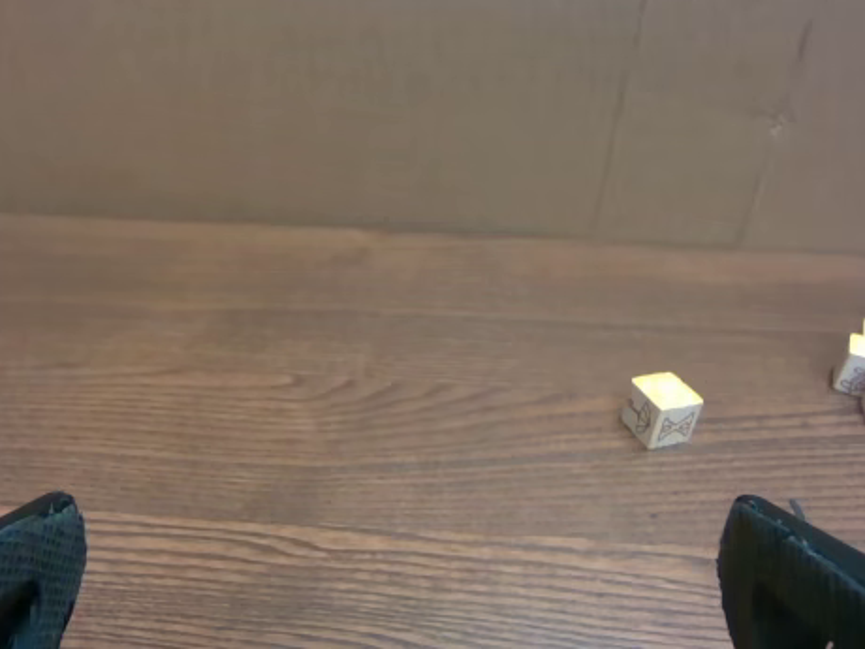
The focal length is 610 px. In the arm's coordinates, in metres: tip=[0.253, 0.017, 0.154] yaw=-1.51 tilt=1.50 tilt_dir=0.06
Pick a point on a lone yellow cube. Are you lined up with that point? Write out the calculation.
Lone yellow cube: pixel (664, 409)
Going straight down, the gripper lands: below the image
Error right in the image ≈ 0.152 m
Error up in the image ≈ 0.195 m
Image right, in the arm's axes = (cos(yaw), sin(yaw)) = (cos(-1.51), sin(-1.51)) = (0.061, -0.998)
Image up, in the arm's axes = (-sin(yaw), cos(yaw)) = (0.998, 0.061)
Move = error right · image right + error up · image up = 0.152 · (0.061, -0.998) + 0.195 · (0.998, 0.061) = (0.204, -0.140) m
New position = tip + move = (0.253, 0.017) + (0.204, -0.140) = (0.457, -0.123) m
Length of the move = √(0.204² + (-0.140)²) = 0.247 m
Lined up (within 0.02 m)? 0.247 ≥ 0.02, so no
